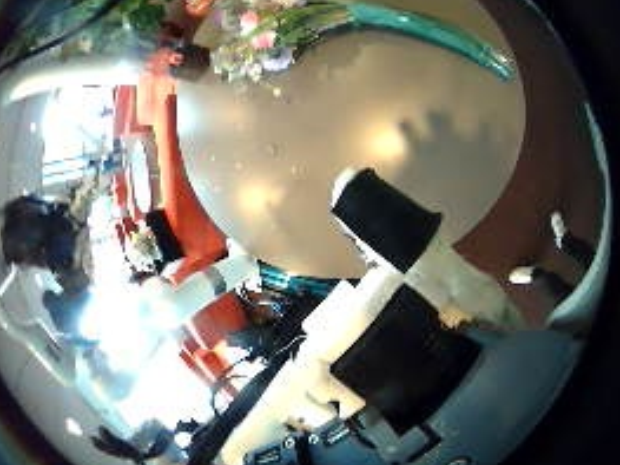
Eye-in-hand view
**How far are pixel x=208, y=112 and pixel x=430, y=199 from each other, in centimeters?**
54.3 centimeters

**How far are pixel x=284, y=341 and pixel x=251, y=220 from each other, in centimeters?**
28.8 centimeters

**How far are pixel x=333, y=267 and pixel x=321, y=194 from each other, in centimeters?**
14.3 centimeters

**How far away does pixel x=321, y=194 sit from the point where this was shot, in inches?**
12.4 inches

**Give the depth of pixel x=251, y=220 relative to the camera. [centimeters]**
41.2 centimeters

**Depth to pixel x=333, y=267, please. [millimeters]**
351 millimeters

